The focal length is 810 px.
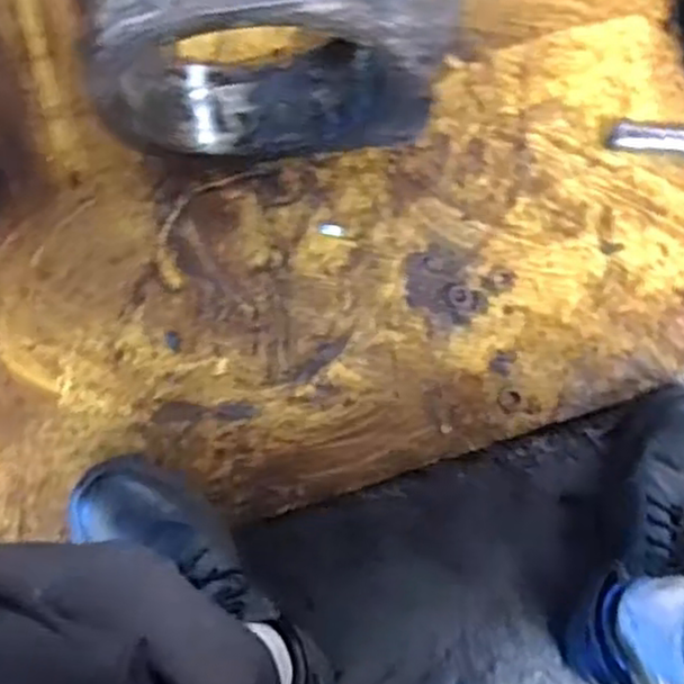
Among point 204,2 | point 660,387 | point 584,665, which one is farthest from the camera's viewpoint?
point 660,387

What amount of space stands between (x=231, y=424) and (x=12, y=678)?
0.400 meters

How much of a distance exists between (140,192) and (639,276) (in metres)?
0.462

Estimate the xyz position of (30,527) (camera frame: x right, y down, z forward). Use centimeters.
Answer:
(-26.2, 15.9, 70.5)

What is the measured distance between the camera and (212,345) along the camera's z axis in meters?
0.724

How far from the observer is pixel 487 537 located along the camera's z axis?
0.717 metres

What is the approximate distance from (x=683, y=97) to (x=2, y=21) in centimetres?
62.9

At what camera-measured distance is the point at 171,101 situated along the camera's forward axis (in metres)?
0.700

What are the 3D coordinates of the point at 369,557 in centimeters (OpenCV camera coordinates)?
(2.6, 19.3, 71.2)

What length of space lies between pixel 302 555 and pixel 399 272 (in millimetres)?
269

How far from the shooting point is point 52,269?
2.407ft

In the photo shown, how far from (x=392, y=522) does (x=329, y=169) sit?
1.070 ft

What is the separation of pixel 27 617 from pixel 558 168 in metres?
0.601

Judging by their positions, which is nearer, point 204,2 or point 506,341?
point 204,2

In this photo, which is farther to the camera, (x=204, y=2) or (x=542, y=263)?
(x=542, y=263)

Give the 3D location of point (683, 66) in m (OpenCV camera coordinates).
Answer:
(0.330, -0.263, 0.775)

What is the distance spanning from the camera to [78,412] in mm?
716

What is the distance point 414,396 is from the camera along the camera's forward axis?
28.53 inches

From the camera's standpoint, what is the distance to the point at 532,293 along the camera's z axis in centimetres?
74.0

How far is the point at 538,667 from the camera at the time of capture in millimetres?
705

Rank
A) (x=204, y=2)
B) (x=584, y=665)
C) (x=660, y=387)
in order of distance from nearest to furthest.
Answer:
1. (x=204, y=2)
2. (x=584, y=665)
3. (x=660, y=387)

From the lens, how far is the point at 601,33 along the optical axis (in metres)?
0.770

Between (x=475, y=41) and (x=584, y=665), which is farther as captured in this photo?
(x=475, y=41)
